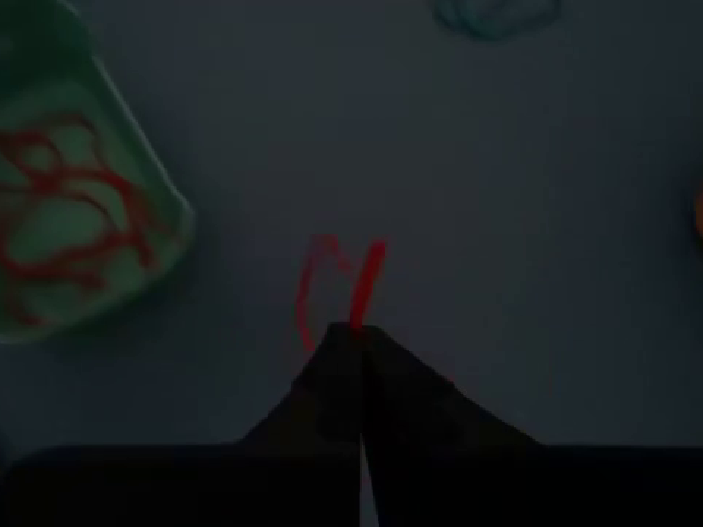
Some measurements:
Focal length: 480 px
1. What's nearer the camera in this picture, the spot at 533,144 or the spot at 38,274?
The spot at 38,274
2. what is distance of the spot at 702,290 to the camera
About 28.9 centimeters
3. From the camera, how far is the spot at 602,406?
About 26.5 centimeters
